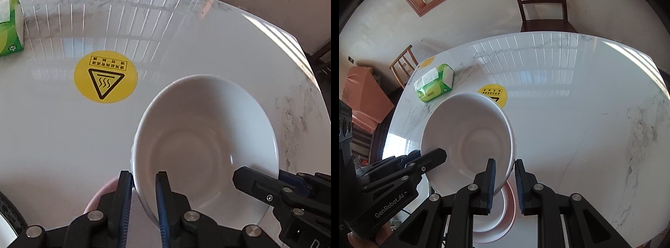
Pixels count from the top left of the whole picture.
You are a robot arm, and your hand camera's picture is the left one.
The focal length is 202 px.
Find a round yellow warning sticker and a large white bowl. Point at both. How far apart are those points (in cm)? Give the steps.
Round yellow warning sticker: at (105, 75), depth ≈ 29.8 cm
Large white bowl: at (207, 139), depth ≈ 16.8 cm
Difference across the image ≈ 14.2 cm
Depth difference = 29.8 - 16.8 = 13.0 cm
Total distance = √(difference across the image² + depth difference²) = √(14.2² + 13.0²) = 19.3 cm
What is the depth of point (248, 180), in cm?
12.7
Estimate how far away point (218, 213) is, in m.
0.14
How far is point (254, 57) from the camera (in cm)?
41.9
